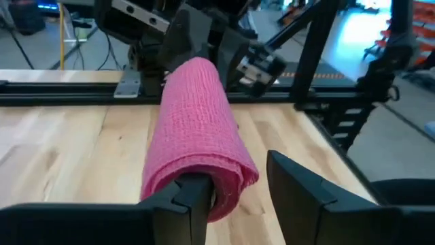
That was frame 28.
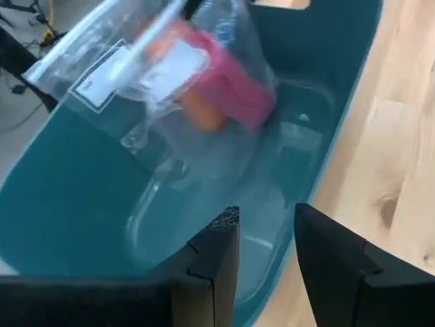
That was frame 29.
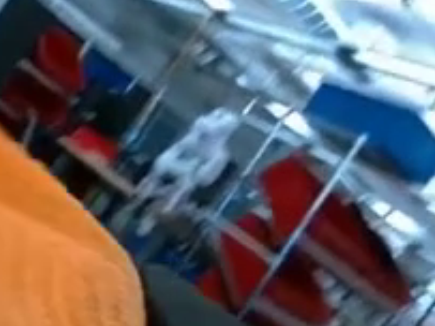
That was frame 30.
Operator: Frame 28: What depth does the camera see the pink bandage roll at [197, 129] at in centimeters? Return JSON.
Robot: {"result_cm": 9.2}
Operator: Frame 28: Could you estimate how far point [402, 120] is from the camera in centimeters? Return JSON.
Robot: {"result_cm": 222.6}
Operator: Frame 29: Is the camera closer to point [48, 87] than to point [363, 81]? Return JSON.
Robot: {"result": true}
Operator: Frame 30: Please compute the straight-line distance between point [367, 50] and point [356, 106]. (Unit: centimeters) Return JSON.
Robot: {"result_cm": 186.7}
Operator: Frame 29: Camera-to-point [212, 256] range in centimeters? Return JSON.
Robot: {"result_cm": 6.5}
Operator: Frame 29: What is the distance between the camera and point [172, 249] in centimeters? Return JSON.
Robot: {"result_cm": 27.4}
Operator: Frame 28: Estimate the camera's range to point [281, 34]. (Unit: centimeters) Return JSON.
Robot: {"result_cm": 46.8}
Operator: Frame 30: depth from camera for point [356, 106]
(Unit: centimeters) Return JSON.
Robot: {"result_cm": 315.8}
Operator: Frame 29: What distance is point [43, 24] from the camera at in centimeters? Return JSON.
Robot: {"result_cm": 240.2}
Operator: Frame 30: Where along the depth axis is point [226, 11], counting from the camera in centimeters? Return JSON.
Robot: {"result_cm": 518.0}
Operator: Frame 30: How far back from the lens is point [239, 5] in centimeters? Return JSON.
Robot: {"result_cm": 516.3}
